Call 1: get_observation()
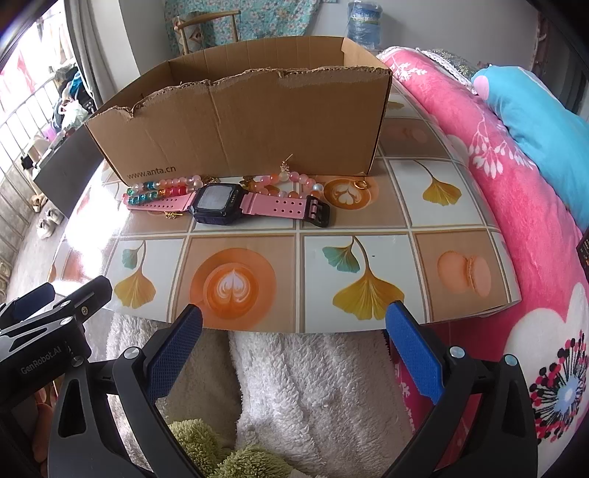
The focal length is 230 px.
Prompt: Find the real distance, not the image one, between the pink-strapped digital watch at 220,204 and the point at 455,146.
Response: 14.6 in

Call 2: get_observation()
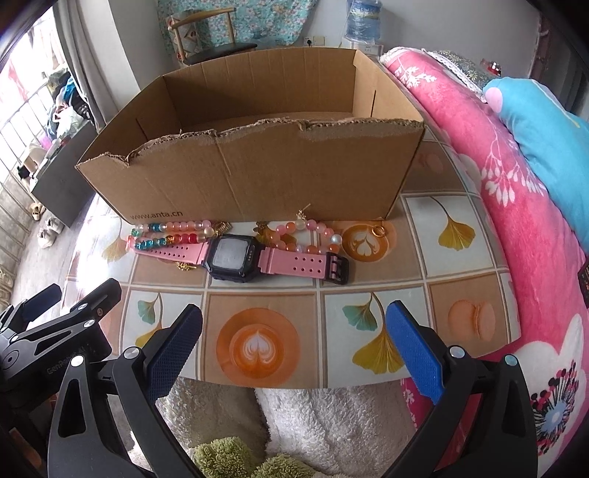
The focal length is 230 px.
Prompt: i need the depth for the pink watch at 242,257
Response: 7.4 in

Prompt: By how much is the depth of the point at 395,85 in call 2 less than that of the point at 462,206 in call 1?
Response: 1.4 in

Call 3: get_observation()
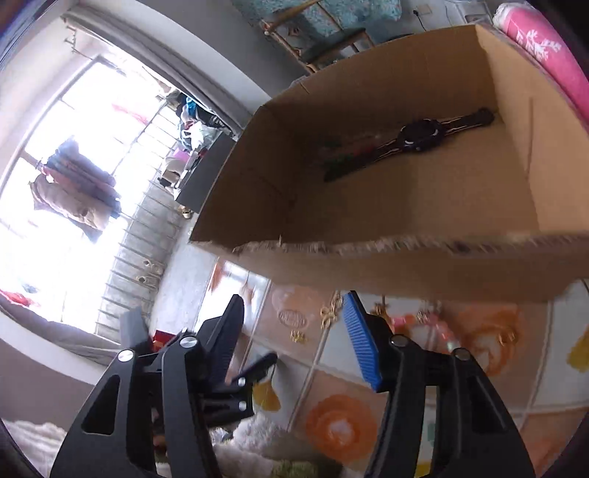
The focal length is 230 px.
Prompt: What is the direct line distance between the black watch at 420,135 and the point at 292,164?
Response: 7.9 in

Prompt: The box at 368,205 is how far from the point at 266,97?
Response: 61.0 in

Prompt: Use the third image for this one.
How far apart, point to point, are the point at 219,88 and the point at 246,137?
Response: 61.9 in

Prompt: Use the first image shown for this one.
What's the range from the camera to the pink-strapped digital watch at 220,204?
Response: 7.4 in

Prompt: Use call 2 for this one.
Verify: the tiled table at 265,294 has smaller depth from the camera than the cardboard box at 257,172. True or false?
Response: False

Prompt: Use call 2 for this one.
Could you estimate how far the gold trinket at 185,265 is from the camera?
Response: 8.0 in

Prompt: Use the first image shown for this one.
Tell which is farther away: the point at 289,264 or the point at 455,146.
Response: The point at 455,146

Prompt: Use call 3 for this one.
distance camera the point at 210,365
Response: 2.8 in

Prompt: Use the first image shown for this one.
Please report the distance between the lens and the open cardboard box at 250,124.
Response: 6.7 in

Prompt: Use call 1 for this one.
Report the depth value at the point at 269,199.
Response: 7.6 in

